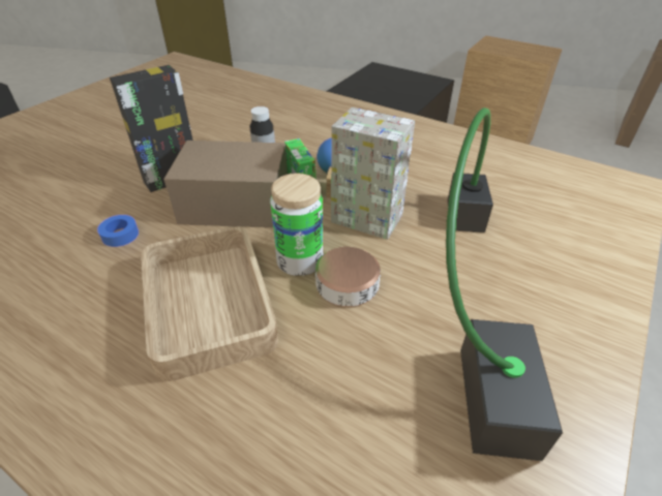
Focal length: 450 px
In this image, the depth of the can at [348, 276] is roughly 58 cm.
The box at [226, 183] is at a depth of 65 cm.
The spot at [239, 267] appears at a camera distance of 64 cm.
In this image, the depth of the spot at [555, 415] is roughly 41 cm.
The estimated depth of the spot at [531, 373] from the camera is 44 cm.
